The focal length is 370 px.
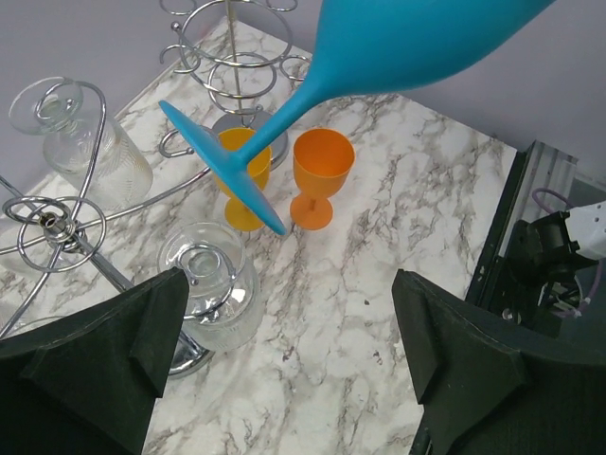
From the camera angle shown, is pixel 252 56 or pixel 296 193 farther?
pixel 252 56

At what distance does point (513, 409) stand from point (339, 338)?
512mm

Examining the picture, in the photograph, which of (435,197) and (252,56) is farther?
(252,56)

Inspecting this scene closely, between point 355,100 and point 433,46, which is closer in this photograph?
point 433,46

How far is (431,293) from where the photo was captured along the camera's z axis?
0.370 feet

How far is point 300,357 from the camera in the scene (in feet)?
1.78

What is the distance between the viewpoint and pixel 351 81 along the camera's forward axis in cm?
15.1

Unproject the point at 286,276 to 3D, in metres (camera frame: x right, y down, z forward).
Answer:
(-0.032, 0.070, 0.595)

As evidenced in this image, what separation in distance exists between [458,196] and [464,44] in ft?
1.98

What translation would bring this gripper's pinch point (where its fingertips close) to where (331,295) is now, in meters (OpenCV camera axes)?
(0.047, 0.081, 0.439)

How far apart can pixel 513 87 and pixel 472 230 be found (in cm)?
29.0

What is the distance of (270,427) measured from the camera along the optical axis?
0.50 metres

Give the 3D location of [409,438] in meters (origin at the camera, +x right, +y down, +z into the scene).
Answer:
(0.143, 0.285, 0.509)

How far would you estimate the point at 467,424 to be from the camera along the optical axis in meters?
0.08

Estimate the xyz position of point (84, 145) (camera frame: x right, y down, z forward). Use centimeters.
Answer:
(-18.2, -7.1, 30.2)

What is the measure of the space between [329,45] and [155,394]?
0.14m

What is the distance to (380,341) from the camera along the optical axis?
1.848 feet

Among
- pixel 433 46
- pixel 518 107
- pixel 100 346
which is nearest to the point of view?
pixel 100 346

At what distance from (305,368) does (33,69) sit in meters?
0.59

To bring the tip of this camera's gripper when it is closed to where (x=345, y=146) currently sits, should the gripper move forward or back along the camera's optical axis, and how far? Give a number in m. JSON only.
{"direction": "forward", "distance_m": 0.372}

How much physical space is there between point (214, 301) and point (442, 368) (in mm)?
162

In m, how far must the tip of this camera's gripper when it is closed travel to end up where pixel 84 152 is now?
0.25

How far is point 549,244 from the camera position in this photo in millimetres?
515

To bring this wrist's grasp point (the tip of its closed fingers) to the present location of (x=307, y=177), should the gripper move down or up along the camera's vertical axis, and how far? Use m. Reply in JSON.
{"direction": "up", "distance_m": 0.091}

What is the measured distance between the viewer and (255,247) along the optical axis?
610mm

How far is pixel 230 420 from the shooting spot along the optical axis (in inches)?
19.61

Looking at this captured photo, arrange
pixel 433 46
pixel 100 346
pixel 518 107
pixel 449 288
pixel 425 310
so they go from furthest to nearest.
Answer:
pixel 518 107, pixel 449 288, pixel 433 46, pixel 425 310, pixel 100 346
